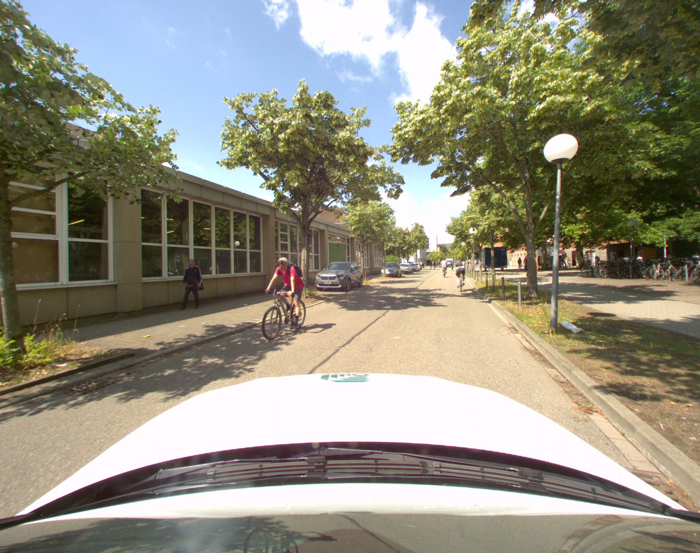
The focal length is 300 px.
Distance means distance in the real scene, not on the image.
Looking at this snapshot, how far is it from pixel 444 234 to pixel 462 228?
2322 millimetres

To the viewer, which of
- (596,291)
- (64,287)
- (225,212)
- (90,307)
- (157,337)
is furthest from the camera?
(225,212)

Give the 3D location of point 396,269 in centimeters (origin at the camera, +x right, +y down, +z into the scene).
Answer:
(477, -80, 3138)

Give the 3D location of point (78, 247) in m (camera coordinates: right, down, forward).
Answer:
(-8.23, -0.87, 8.70)

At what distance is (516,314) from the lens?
783 cm

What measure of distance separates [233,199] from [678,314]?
48.0 feet

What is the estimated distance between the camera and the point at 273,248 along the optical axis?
16096 millimetres

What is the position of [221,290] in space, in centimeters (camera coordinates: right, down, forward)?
(-563, 57, 1288)

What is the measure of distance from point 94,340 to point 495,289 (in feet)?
48.0

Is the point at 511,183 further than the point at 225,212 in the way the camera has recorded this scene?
No

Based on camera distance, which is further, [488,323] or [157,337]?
[488,323]

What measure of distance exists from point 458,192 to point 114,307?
1364 centimetres

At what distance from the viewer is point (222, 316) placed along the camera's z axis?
8.77 metres

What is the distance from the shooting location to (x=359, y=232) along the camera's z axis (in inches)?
827

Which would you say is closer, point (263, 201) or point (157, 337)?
point (157, 337)

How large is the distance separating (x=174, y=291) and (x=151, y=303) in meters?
0.95

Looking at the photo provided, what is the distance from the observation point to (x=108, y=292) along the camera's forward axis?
8452 mm

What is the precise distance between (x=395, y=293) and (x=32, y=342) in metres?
12.6

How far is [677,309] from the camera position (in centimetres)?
773

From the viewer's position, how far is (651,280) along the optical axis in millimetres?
15323

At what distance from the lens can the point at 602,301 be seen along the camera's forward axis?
9503mm

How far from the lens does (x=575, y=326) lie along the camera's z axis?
6411mm

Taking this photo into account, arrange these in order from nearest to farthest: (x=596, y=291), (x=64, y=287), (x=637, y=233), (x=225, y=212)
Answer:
(x=64, y=287)
(x=596, y=291)
(x=225, y=212)
(x=637, y=233)
